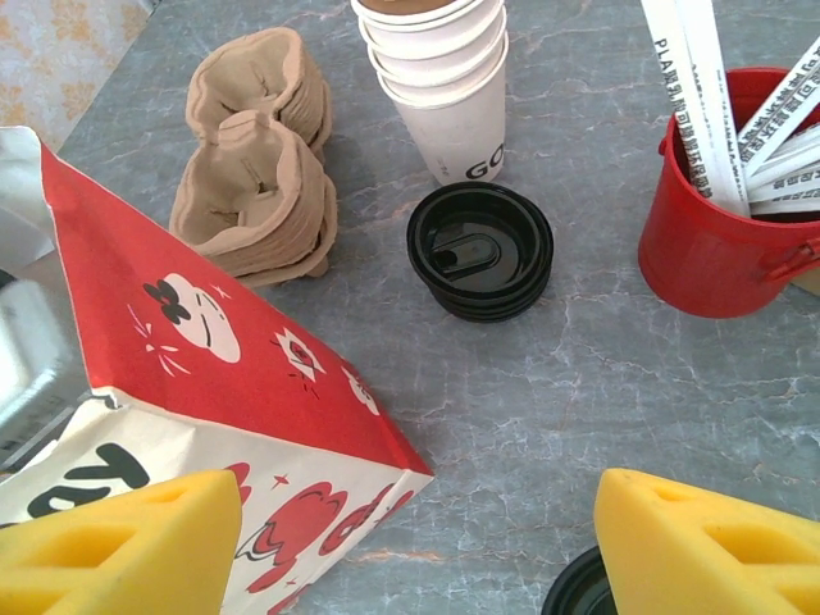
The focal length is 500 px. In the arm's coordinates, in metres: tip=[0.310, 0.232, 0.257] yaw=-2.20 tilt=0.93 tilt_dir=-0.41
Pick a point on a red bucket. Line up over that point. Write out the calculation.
Red bucket: at (715, 263)
Where the gripper would land: (524, 524)
Error right in the image ≈ 0.118 m
Error up in the image ≈ 0.125 m
Image right, in the arm's axes = (cos(yaw), sin(yaw)) = (cos(-2.20), sin(-2.20)) = (-0.589, -0.808)
Image up, in the arm's axes = (-sin(yaw), cos(yaw)) = (0.808, -0.589)
Move = error right × image right + error up × image up = 0.118 × (-0.589, -0.808) + 0.125 × (0.808, -0.589) = (0.031, -0.169) m
Goal = tip + move = (0.310, 0.232) + (0.031, -0.169) = (0.341, 0.063) m
Distance to move = √(0.031² + (-0.169)²) = 0.172 m
Already lined up (within 0.02 m)? 0.172 ≥ 0.02, so no
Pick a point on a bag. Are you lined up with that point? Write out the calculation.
Bag: at (206, 381)
Where the gripper would land: (524, 524)
Error right in the image ≈ -0.076 m
Error up in the image ≈ 0.037 m
Image right, in the arm's axes = (cos(yaw), sin(yaw)) = (cos(-2.20), sin(-2.20)) = (-0.589, -0.808)
Image up, in the arm's axes = (-sin(yaw), cos(yaw)) = (0.808, -0.589)
Move = error right × image right + error up × image up = -0.076 × (-0.589, -0.808) + 0.037 × (0.808, -0.589) = (0.075, 0.040) m
Goal = tip + move = (0.310, 0.232) + (0.075, 0.040) = (0.385, 0.272) m
Distance to move = √(0.075² + 0.040²) = 0.085 m
Lined up (within 0.02 m)? 0.085 ≥ 0.02, so no
